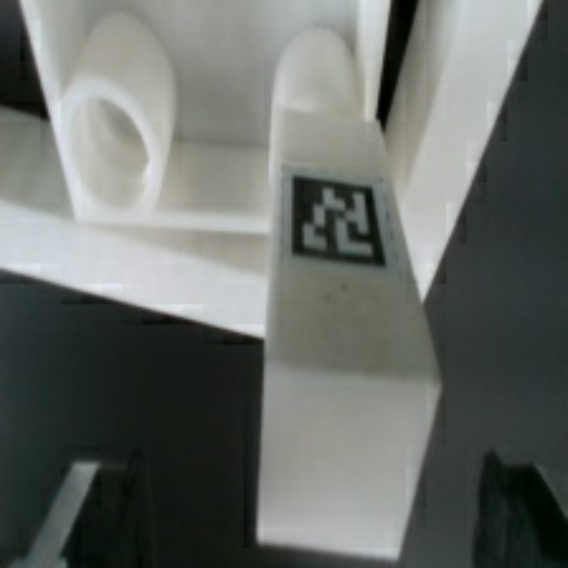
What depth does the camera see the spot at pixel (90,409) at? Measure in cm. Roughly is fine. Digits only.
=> 24
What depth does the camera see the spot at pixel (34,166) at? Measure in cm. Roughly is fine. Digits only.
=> 15
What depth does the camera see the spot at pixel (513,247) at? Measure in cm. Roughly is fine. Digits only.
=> 18
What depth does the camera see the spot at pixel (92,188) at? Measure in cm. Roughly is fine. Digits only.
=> 14
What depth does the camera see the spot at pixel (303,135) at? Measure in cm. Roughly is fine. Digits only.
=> 11
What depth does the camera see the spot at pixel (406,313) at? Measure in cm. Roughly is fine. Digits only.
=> 8
